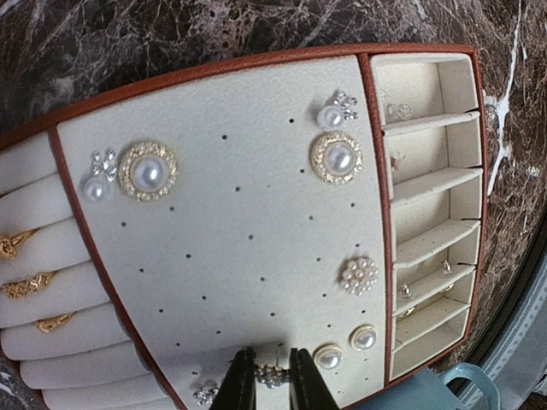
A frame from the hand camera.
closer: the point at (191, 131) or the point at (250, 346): The point at (191, 131).
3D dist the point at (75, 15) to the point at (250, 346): 13 cm.
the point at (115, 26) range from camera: 8 cm.
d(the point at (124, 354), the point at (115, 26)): 11 cm.
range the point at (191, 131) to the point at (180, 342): 7 cm.
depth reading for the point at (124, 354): 8 cm.
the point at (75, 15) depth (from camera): 7 cm.
